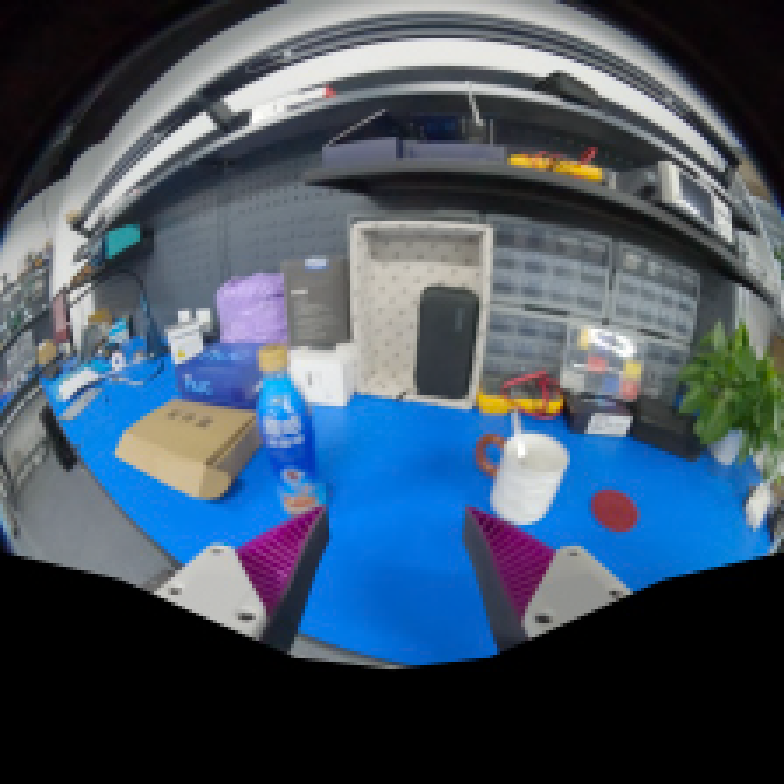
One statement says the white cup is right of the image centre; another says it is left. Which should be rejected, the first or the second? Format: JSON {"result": "the second"}
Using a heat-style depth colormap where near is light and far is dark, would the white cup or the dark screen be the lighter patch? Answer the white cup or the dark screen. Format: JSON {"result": "the white cup"}
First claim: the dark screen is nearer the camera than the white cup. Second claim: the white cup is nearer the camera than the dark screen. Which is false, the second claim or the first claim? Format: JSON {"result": "the first claim"}
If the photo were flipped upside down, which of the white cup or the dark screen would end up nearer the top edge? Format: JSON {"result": "the white cup"}
